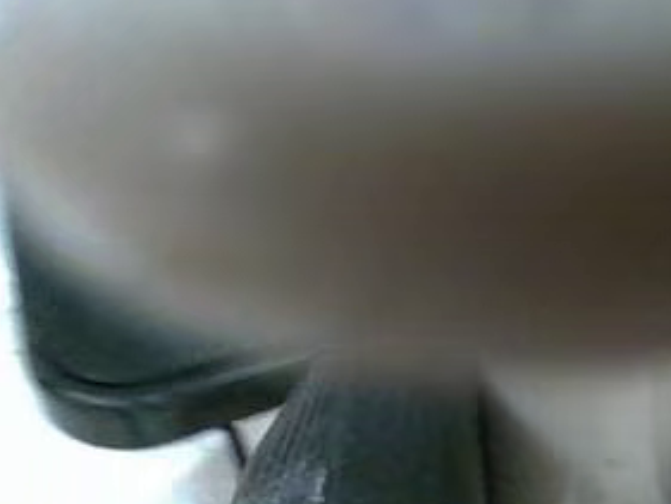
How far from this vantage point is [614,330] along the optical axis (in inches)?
2.69

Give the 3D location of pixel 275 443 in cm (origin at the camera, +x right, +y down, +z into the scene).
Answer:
(-0.4, 1.5, 7.5)

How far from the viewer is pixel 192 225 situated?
7.4cm

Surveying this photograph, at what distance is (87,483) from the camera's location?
1.000 meters

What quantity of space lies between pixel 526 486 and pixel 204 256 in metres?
0.030

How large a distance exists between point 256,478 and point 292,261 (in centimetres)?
1.7

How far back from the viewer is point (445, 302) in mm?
70

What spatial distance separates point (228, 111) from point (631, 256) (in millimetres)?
30

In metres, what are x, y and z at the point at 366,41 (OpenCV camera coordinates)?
(0.002, -0.014, 0.067)

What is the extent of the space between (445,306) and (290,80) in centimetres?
2.0

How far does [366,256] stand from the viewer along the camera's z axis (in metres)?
0.071

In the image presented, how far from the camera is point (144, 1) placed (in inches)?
2.86

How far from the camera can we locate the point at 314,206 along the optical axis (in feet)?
0.231

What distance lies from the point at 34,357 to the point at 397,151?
0.520m

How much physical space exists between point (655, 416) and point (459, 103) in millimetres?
28

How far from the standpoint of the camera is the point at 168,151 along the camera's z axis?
2.87 inches

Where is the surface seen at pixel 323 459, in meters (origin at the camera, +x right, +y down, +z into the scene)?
(-0.001, 0.015, 0.069)

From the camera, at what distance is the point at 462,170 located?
66 millimetres
